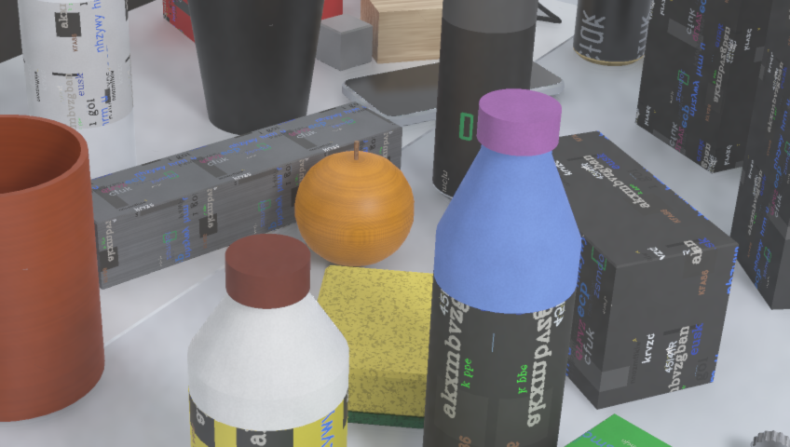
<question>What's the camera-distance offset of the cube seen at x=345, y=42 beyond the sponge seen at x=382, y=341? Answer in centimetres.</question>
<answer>33.3 cm</answer>
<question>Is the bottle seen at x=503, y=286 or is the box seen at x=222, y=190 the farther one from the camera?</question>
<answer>the box</answer>
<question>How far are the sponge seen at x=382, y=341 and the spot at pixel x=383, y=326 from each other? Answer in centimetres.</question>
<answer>1.2 cm</answer>
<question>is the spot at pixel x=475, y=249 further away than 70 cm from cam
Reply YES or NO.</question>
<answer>NO</answer>
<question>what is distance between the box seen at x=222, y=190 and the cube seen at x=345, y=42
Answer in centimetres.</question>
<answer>26.0 cm</answer>
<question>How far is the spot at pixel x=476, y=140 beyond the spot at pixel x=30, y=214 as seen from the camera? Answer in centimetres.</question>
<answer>21.5 cm</answer>
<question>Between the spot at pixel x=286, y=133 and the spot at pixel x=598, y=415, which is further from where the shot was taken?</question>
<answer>the spot at pixel x=286, y=133</answer>
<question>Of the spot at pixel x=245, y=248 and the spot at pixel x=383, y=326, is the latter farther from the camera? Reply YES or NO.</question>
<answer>YES</answer>
